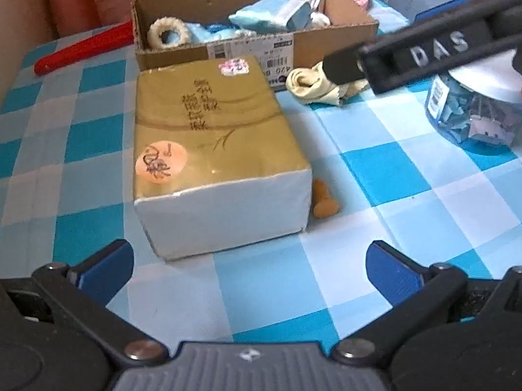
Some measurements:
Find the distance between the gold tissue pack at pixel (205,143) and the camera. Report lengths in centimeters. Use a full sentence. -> The range from the camera to the gold tissue pack at pixel (205,143) is 19.8 cm.
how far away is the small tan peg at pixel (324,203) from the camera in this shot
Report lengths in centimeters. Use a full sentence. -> The small tan peg at pixel (324,203) sits 22.5 cm from the camera.
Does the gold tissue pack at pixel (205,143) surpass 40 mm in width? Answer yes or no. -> Yes.
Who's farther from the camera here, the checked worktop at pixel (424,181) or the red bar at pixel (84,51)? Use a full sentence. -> Given the checked worktop at pixel (424,181) and the red bar at pixel (84,51), the farther one from the lens is the red bar.
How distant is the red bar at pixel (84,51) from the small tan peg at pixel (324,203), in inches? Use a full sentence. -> The real-world distance between the small tan peg at pixel (324,203) and the red bar at pixel (84,51) is approximately 14.0 in.
